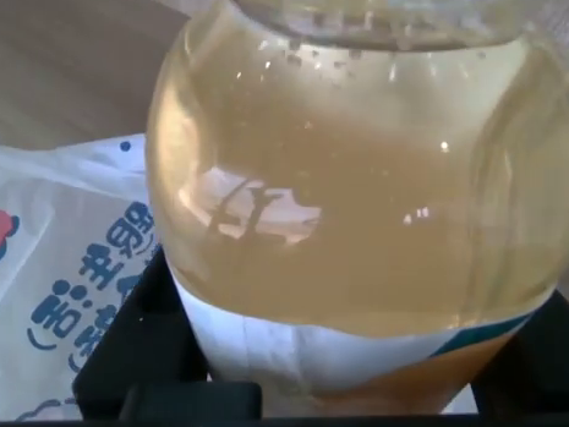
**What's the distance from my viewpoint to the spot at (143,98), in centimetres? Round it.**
41cm

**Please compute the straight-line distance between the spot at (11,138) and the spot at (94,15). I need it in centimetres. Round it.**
22cm

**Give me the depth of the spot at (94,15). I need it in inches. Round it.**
19in

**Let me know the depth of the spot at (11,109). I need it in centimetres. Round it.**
38cm

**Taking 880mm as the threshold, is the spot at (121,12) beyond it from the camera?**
no

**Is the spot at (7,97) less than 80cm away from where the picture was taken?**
yes

